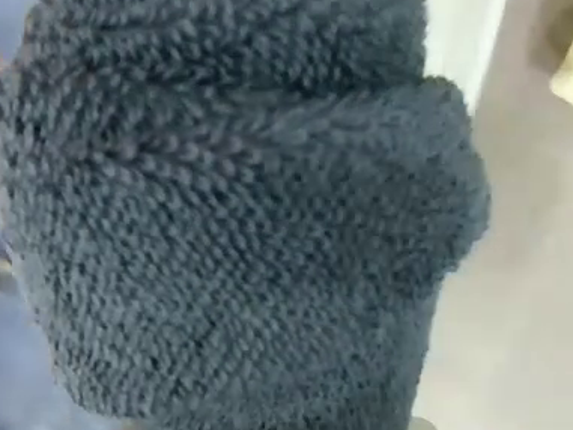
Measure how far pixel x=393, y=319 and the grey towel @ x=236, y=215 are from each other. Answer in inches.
1.1 in

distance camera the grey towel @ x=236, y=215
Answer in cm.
6.2 cm

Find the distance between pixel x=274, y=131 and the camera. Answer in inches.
2.4 in

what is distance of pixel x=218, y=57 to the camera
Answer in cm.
6.1 cm

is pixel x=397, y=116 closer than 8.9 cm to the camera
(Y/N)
Y

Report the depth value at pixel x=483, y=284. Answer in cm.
43.0 cm

